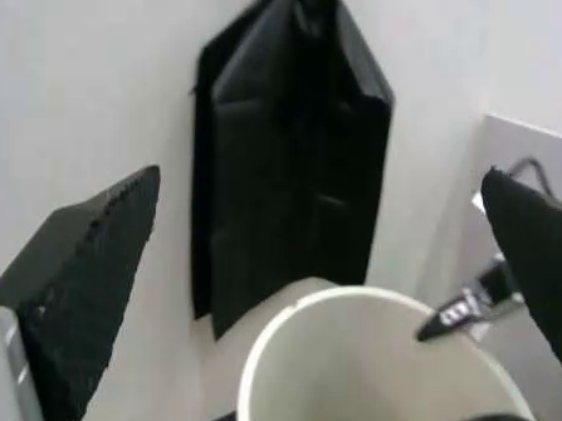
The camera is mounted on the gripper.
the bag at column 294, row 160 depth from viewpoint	575 mm
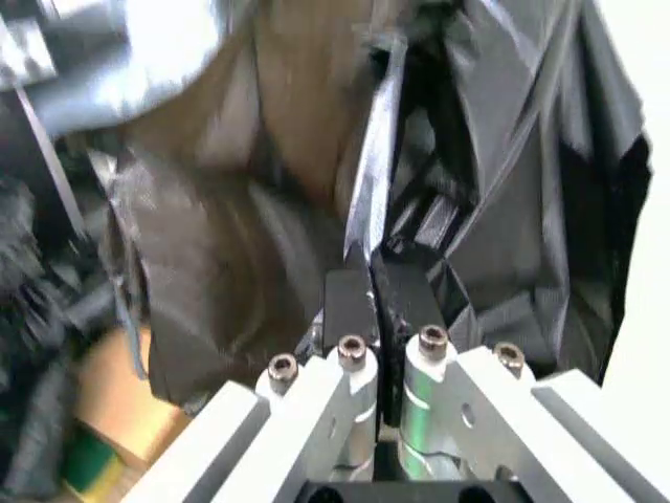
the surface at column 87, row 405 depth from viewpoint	645 mm
